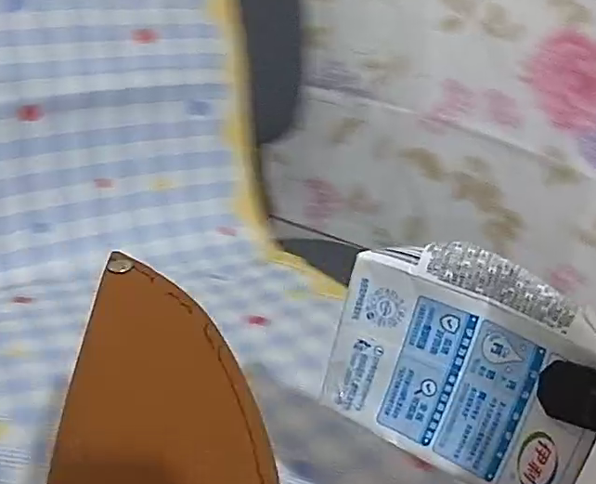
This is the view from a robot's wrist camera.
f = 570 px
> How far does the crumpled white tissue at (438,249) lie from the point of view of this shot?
Crumpled white tissue not visible.
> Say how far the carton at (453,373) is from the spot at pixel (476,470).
37 mm.
